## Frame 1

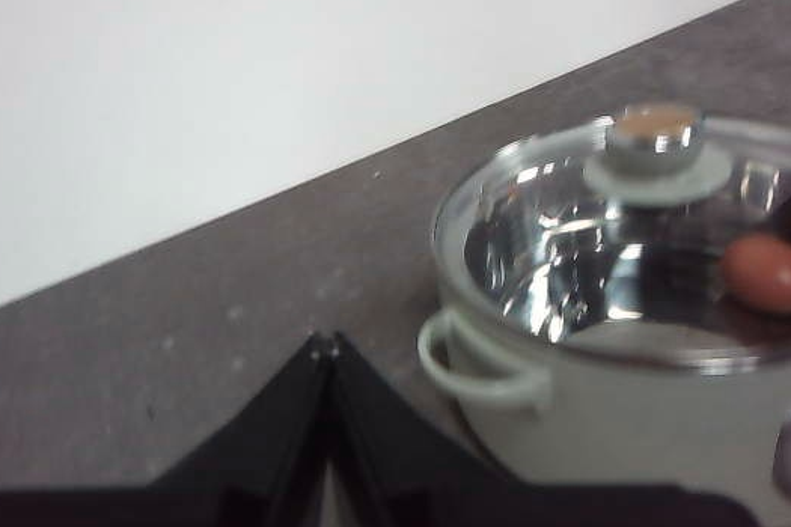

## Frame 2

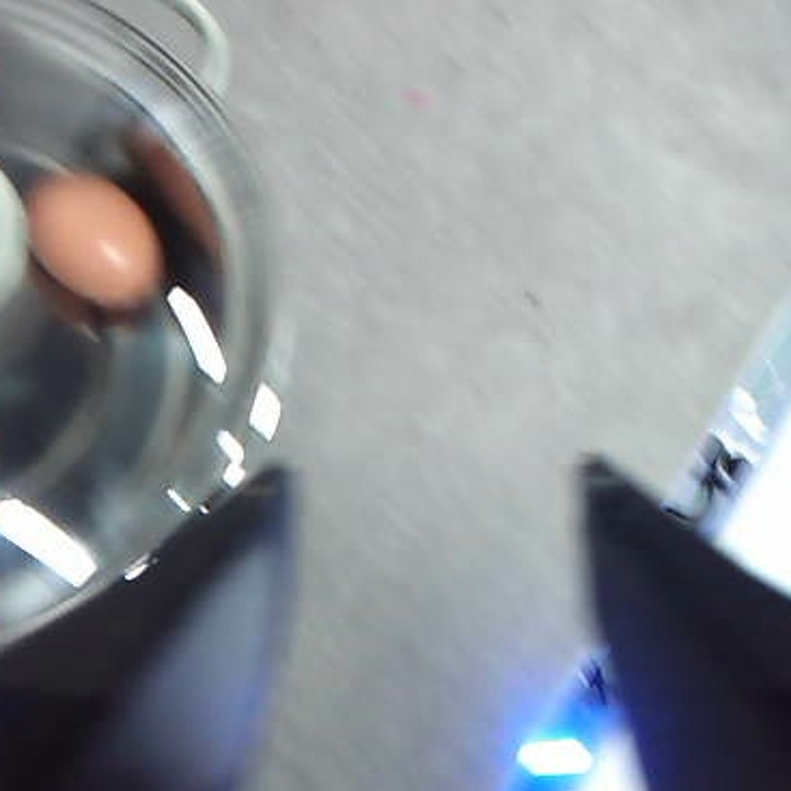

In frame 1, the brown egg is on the right.
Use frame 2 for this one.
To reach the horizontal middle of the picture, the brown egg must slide right.
